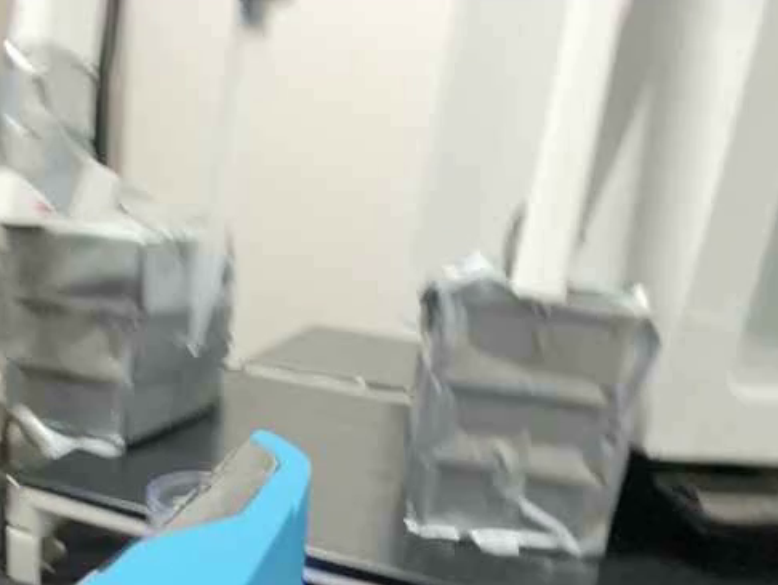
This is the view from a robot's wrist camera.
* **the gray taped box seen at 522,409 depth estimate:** 11.8 inches.
